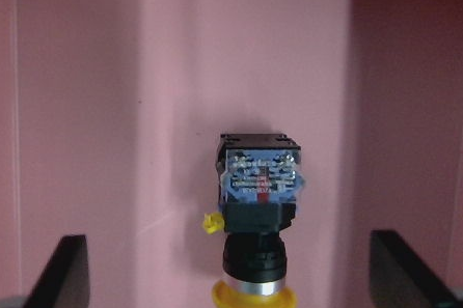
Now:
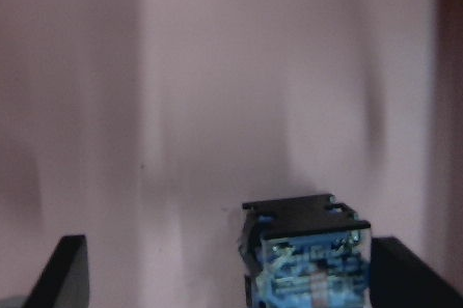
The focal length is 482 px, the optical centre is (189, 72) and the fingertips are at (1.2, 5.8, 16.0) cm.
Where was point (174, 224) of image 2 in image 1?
[164, 147]
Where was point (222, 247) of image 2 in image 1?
[204, 167]
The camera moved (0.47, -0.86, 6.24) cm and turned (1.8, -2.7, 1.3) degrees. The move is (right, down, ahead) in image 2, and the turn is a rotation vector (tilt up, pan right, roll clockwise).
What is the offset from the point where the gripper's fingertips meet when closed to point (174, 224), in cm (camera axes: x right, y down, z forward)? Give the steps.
In image 1: (164, 147)
Lens distortion: small
With the camera's turn undone = (164, 147) rotated by (-1.8, 2.7, -1.3) degrees = (189, 163)
Parallax in y = 163 − 224 = -61 px
Pixels from centre = 163 − 72 = 91 px
Depth = (focal length × move down − pixels from centre × move ahead) / parallax = (482 × (-0.86) − 91 × 6.24) / (-61) = (-414.52 − 567.84) / (-61) = -982.36 / (-61) = 16.1 cm
Right of the camera = (x − centre x) × depth / focal length = (174 − 189) × 16.1 / 482 = -0.5 cm
Down from the camera = (y − centre y) × depth / focal length = (224 − 72) × 16.1 / 482 = 5.1 cm
Offset = (right, down, depth) − fingertips = (-0.5, 5.1, 16.1) − (1.2, 5.8, 16.0) = (-1.7, -0.7, 0.1) cm
Between the fingers? yes
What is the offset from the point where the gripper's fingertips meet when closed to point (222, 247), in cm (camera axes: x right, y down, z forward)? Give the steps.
In image 1: (204, 167)
Lens distortion: small
With the camera's turn undone = (204, 167) rotated by (-1.8, 2.7, -1.3) degrees = (229, 182)
Parallax in y = 182 − 247 = -65 px
Pixels from centre = 182 − 72 = 110 px
Depth = (focal length × move down − pixels from centre × move ahead) / parallax = (482 × (-0.86) − 110 × 6.24) / (-65) = (-414.52 − 686.4) / (-65) = -1100.92 / (-65) = 16.9 cm
Right of the camera = (x − centre x) × depth / focal length = (222 − 189) × 16.9 / 482 = 1.2 cm
Down from the camera = (y − centre y) × depth / focal length = (247 − 72) × 16.9 / 482 = 6.1 cm
Offset = (right, down, depth) − fingertips = (1.2, 6.1, 16.9) − (1.2, 5.8, 16.0) = (0.0, 0.3, 0.9) cm
Between the fingers? maybe
